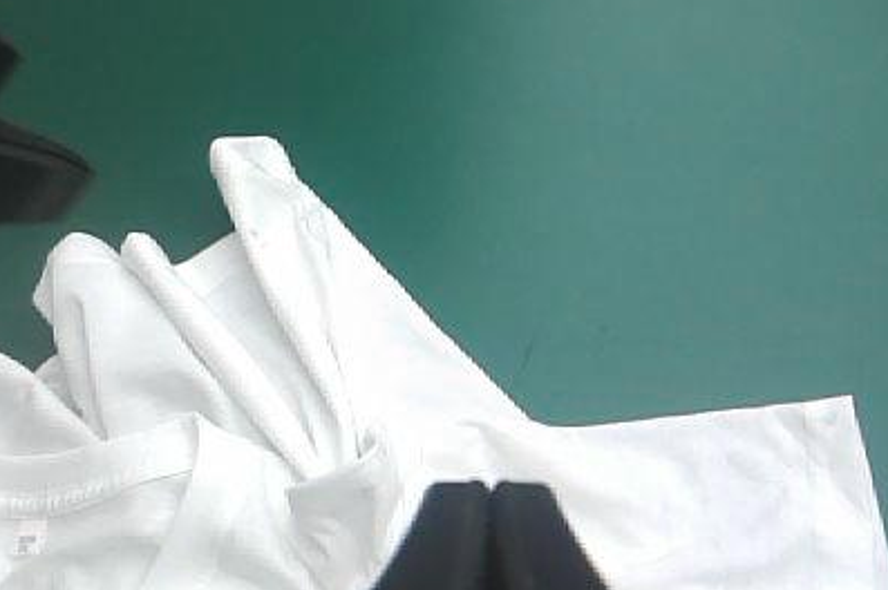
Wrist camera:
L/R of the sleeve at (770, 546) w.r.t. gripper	right
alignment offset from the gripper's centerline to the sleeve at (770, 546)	right: 0.116 m; down: 0.189 m
